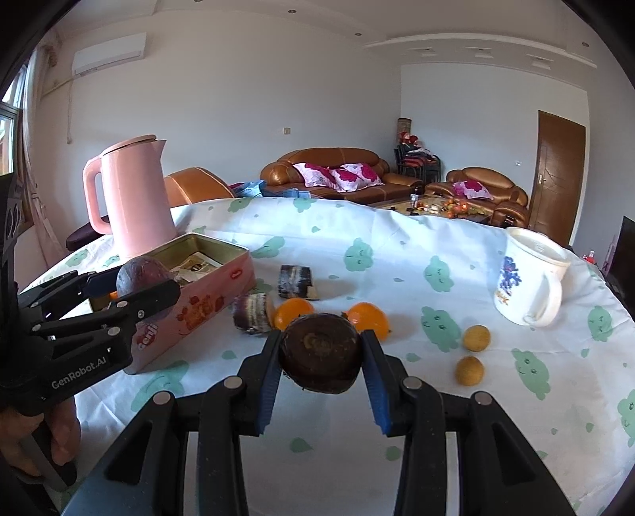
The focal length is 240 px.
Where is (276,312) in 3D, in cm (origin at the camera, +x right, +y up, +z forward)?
(-4.1, -3.7, 22.1)

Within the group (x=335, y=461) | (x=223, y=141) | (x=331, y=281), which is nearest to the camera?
(x=335, y=461)

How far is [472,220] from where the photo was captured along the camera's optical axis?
1.698 metres

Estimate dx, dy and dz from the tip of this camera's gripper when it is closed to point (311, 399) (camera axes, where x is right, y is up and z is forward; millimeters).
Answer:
(-8, -59, 37)

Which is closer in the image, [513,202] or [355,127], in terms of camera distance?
[513,202]

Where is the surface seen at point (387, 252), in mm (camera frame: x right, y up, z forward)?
(102, 31, 358)

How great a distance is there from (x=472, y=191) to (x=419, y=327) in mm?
3359

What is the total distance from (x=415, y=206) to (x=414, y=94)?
3341 mm

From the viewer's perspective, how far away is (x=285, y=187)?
7.674 feet

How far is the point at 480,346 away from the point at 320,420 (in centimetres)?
16.1

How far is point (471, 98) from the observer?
8.738ft

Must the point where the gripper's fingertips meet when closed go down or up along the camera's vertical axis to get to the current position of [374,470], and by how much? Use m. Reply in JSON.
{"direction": "down", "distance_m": 0.089}

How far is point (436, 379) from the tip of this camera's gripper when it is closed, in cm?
12.0

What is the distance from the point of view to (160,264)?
15.2 centimetres

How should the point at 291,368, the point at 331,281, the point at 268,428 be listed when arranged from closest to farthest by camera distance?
the point at 291,368 → the point at 268,428 → the point at 331,281

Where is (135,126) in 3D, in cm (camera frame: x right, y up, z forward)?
(-178.9, 141.4, 150.3)

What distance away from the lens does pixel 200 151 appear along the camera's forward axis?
208.6 centimetres

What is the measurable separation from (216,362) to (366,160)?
356.9cm

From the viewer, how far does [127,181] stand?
30.8 centimetres

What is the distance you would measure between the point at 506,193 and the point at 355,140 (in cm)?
242.0

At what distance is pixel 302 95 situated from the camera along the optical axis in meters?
2.521

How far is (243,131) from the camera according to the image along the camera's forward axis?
229.8cm

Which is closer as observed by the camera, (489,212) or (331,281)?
(331,281)

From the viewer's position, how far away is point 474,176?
2937 millimetres

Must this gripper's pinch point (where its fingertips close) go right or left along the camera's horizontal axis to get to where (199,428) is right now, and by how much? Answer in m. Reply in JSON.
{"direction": "left", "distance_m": 0.036}

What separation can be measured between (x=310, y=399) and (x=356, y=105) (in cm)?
402.2

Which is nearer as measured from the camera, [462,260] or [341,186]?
[462,260]
